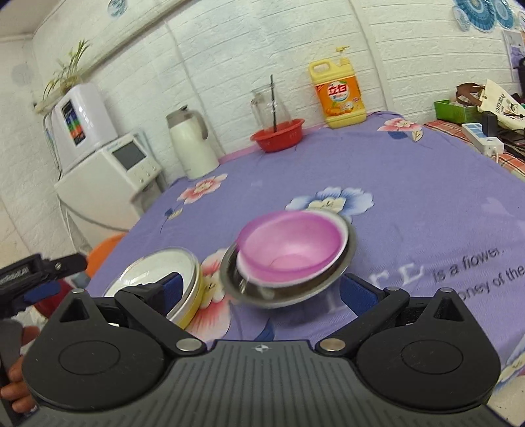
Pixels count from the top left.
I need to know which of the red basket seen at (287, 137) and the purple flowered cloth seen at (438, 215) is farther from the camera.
The red basket.

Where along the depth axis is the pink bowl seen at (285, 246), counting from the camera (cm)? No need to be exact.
Approximately 28 cm.

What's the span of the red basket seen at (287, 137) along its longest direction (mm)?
Approximately 146 mm.

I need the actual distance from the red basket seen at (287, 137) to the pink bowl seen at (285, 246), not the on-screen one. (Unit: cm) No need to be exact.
Approximately 52 cm.

